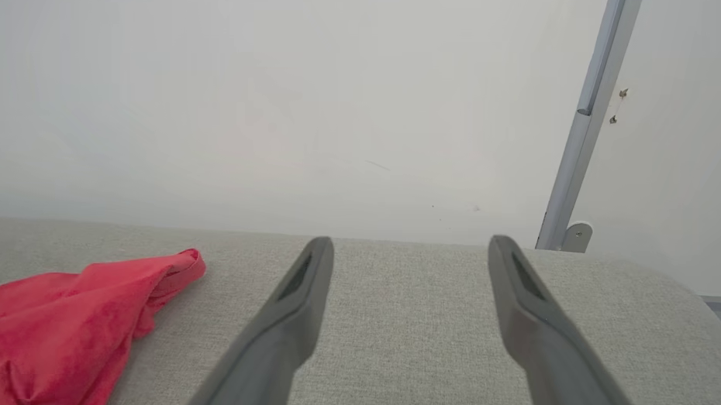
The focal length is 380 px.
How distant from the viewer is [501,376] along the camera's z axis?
0.274m

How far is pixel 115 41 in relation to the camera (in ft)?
1.522

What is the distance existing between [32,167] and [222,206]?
277 mm

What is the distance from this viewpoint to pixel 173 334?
316 millimetres

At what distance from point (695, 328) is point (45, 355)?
48.4cm

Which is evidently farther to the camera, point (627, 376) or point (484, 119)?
point (484, 119)

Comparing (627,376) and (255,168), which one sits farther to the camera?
(255,168)

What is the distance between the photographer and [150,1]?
1.428 ft

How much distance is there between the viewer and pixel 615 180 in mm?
545

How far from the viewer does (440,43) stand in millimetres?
430

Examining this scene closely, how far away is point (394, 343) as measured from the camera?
299 mm

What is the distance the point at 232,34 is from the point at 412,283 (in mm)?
345

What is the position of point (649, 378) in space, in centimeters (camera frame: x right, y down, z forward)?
(21.4, 13.2, 26.8)

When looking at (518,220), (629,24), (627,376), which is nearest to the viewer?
(627,376)

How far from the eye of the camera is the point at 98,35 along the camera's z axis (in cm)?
46.1

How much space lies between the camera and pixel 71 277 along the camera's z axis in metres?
0.327

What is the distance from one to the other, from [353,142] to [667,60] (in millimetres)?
424

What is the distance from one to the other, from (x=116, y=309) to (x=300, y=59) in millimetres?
316

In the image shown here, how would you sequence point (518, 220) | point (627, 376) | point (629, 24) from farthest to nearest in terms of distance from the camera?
point (518, 220)
point (629, 24)
point (627, 376)

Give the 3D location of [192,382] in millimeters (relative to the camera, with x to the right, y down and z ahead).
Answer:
(-114, 123, 281)

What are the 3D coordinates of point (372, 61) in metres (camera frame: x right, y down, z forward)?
(0.014, -0.168, 0.450)

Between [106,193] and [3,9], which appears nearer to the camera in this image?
[3,9]

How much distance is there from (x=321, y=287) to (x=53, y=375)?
0.228 meters
